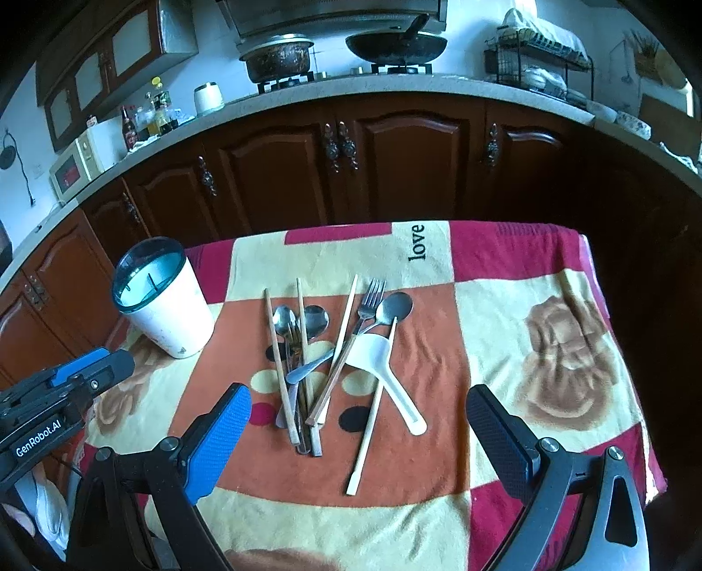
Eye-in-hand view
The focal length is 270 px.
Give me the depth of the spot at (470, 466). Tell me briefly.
From where the picture was taken, the spot at (470, 466) is about 19.8 cm away.

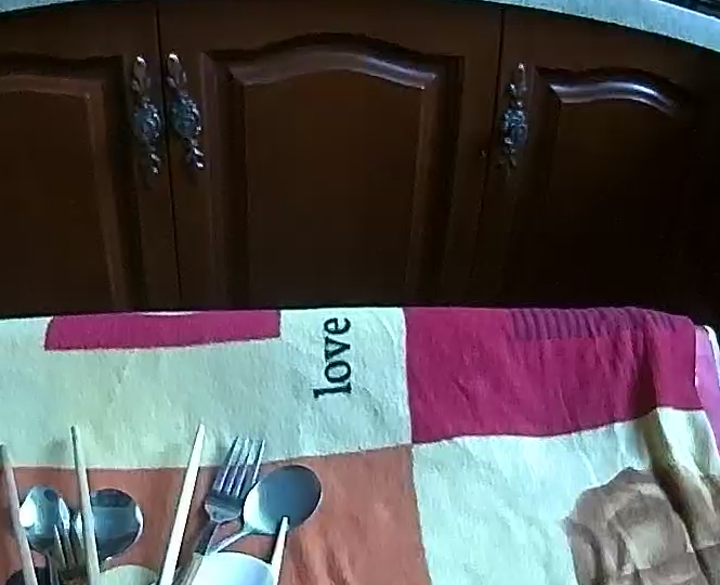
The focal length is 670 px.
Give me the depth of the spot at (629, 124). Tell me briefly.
From where the picture was taken, the spot at (629, 124) is about 84.1 cm away.

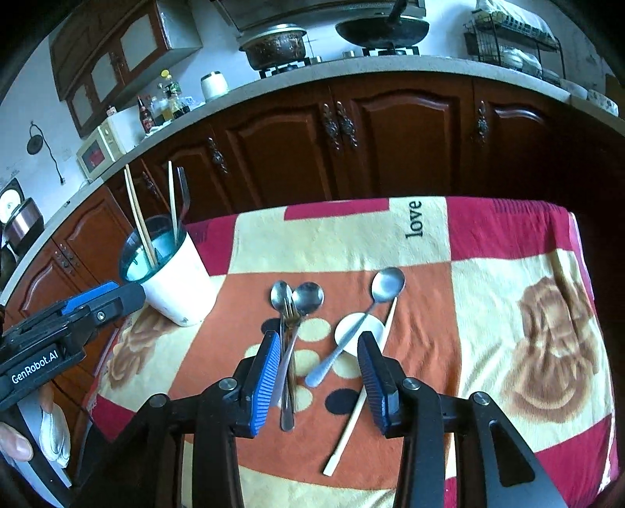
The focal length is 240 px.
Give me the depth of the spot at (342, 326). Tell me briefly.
From where the picture was taken, the spot at (342, 326) is about 26.5 cm away.

